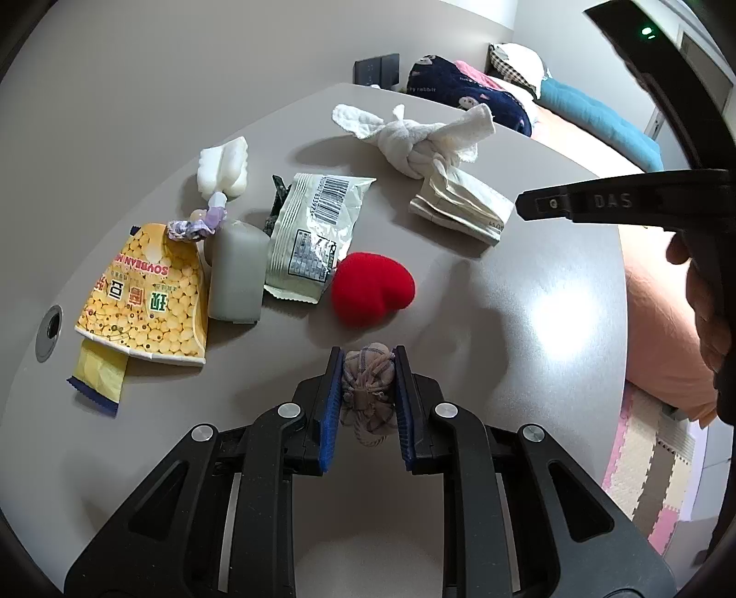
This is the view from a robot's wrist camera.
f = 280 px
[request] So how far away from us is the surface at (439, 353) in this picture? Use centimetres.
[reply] 15.9
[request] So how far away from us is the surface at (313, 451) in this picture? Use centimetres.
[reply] 6.6
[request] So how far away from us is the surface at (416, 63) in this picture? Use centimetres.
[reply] 49.2
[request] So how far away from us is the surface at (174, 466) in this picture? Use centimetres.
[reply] 5.0
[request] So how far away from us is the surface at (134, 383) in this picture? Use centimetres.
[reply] 13.5
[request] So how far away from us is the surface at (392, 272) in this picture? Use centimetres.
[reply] 16.1
